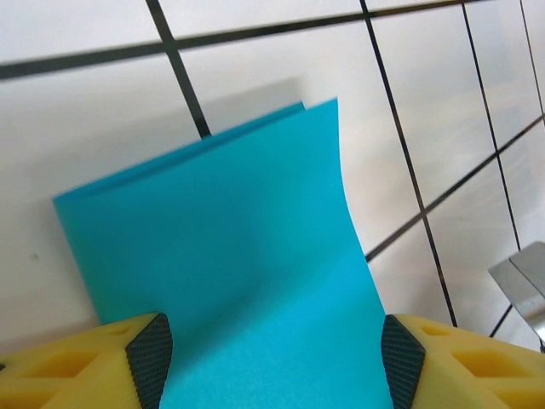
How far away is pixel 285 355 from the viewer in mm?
121

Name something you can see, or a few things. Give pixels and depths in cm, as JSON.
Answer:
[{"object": "thin teal-blue folded paper sheet", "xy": [230, 256], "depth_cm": 10.9}]

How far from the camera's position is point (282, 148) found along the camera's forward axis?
0.123 meters

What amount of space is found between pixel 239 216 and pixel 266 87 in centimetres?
4.8

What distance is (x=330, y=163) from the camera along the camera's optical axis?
137 mm

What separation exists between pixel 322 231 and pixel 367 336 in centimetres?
5.2

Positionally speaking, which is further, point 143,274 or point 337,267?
point 337,267

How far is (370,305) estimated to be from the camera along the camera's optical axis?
0.147m

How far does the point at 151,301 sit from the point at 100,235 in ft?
0.075

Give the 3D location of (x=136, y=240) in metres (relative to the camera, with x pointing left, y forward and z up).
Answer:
(0.037, 0.093, -0.009)

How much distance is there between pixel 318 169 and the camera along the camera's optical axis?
133 millimetres

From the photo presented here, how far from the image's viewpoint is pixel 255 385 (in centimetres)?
11.3

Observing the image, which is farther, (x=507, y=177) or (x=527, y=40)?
(x=527, y=40)

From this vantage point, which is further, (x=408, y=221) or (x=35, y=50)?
(x=408, y=221)

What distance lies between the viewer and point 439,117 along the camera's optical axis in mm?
187

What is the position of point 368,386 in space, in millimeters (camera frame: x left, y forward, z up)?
(-42, 144, -77)

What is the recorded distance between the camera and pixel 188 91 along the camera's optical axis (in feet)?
0.342

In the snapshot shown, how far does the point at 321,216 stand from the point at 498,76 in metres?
0.196
